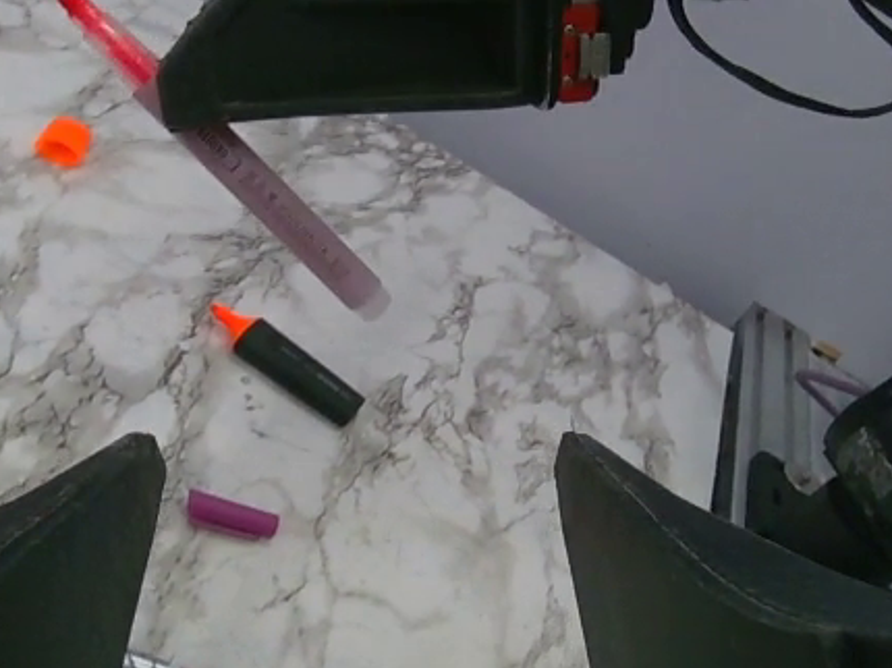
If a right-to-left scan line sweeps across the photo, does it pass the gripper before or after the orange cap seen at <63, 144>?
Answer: before
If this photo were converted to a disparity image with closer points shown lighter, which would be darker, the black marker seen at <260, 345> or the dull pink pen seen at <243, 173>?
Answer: the black marker
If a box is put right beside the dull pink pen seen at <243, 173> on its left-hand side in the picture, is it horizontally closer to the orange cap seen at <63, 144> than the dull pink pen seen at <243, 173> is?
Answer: yes
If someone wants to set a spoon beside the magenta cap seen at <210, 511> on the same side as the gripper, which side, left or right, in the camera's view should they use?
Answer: right
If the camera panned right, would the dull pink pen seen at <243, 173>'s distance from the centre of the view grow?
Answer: yes
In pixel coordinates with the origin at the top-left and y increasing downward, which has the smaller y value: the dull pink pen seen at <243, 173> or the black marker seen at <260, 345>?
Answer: the dull pink pen
